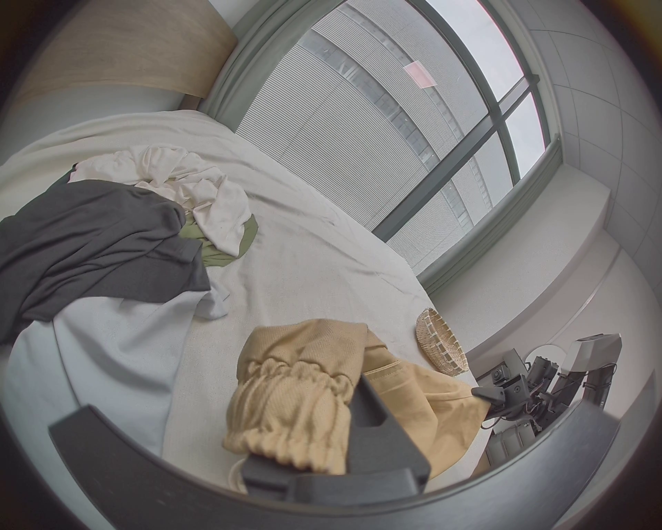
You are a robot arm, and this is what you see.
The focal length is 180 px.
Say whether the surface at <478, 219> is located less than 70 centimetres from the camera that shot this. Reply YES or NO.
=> NO
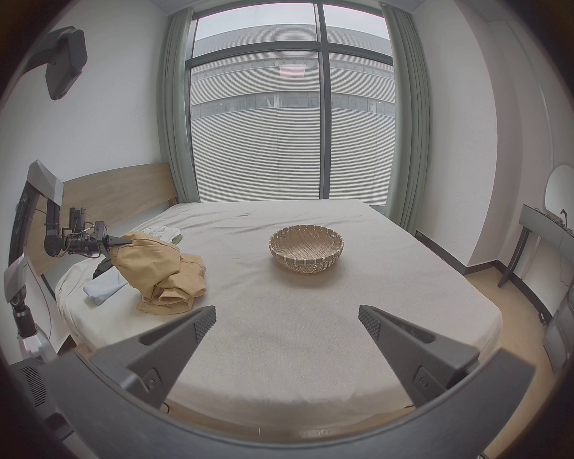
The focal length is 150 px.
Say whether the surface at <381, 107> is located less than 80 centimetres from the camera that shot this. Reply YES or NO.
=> NO
